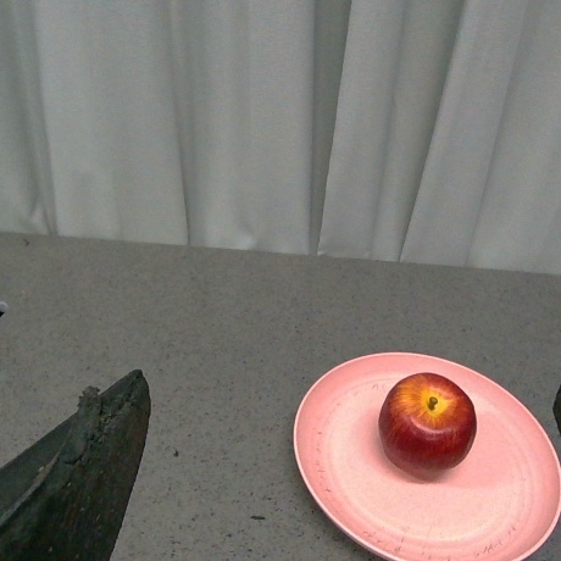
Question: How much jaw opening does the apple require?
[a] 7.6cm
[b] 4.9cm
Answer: a

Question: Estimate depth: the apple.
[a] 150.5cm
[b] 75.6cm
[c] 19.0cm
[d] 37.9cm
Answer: d

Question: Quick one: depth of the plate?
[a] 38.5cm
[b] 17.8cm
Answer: a

